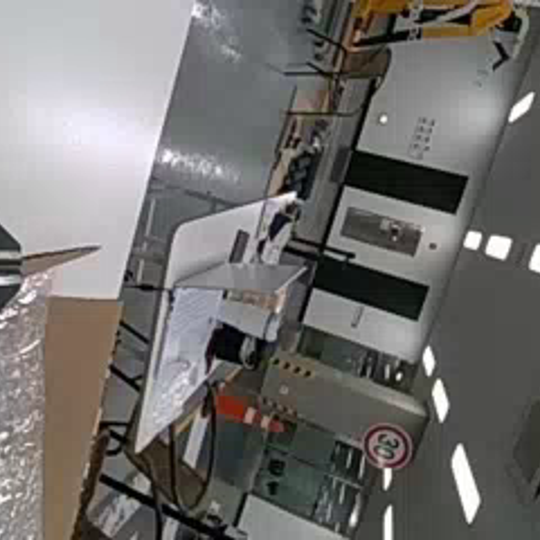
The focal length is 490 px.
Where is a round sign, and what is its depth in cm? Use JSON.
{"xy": [390, 446], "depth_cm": 463.5}
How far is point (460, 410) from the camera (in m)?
6.009
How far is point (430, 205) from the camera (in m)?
9.514
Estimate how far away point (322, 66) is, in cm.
492.4
